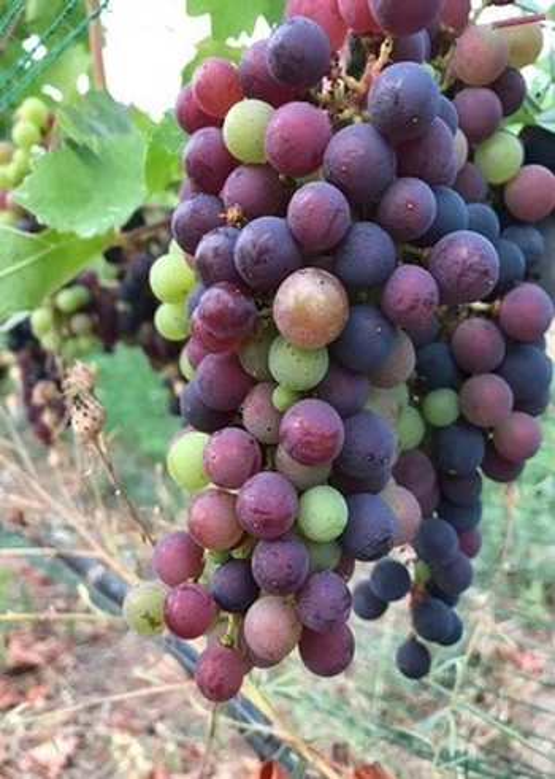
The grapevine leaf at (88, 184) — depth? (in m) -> 0.452 metres
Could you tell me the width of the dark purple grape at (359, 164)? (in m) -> 0.014 metres
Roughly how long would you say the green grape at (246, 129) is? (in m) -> 0.013 metres
